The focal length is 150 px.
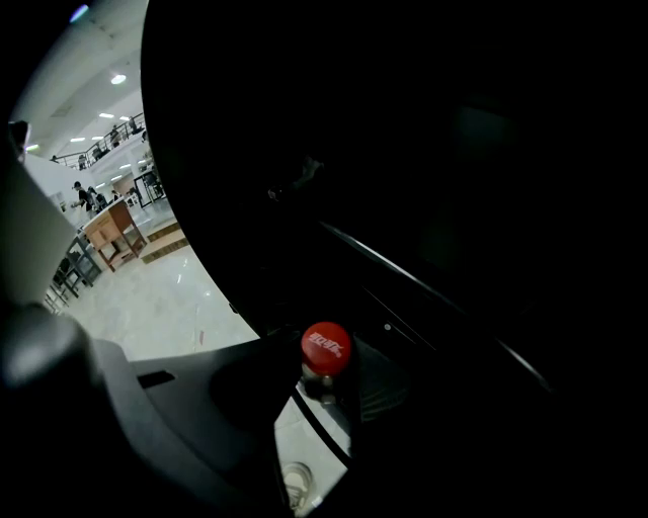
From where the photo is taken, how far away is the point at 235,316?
0.757 meters

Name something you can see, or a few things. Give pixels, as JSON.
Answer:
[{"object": "dark fridge", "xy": [456, 152]}, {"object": "soda bottle", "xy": [326, 347]}]

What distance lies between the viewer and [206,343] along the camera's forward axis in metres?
0.622

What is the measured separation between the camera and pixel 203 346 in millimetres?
609

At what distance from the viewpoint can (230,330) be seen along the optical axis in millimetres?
691
